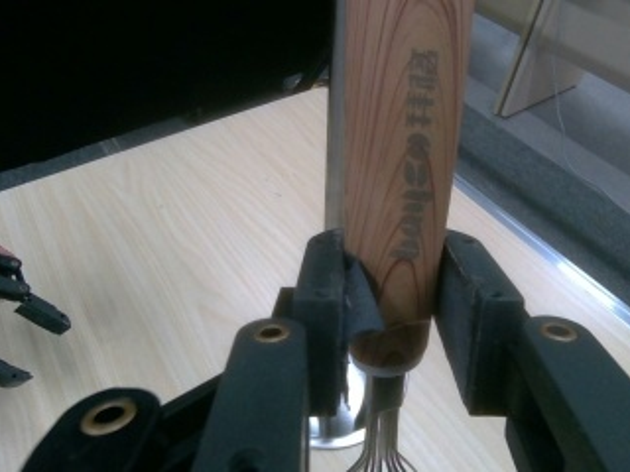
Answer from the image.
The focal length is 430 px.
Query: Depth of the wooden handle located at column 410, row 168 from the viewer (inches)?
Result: ~3.2 inches
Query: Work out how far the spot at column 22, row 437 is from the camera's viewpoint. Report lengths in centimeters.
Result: ~36.7 centimeters
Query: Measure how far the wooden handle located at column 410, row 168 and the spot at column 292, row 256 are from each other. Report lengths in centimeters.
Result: ~40.7 centimeters
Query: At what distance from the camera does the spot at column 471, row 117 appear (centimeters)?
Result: ~167.0 centimeters
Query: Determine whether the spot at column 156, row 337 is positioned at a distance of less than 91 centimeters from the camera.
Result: yep
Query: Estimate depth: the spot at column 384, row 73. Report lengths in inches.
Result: ~3.0 inches
